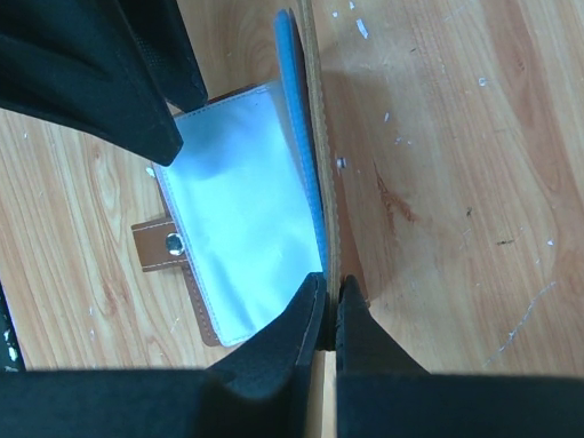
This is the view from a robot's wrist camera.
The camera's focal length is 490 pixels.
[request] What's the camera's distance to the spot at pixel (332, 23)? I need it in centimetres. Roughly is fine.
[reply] about 21 centimetres
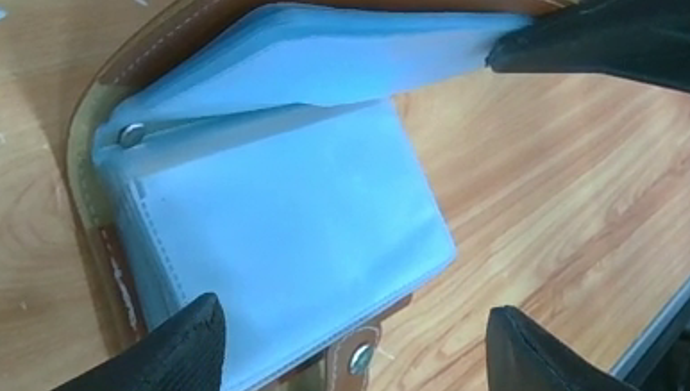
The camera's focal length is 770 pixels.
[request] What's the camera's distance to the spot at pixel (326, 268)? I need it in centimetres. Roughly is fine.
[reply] about 20 centimetres
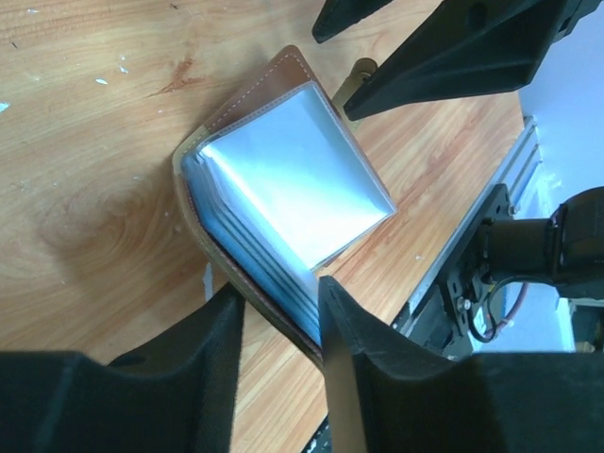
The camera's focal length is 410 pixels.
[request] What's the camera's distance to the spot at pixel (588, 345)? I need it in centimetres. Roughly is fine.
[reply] about 384 centimetres
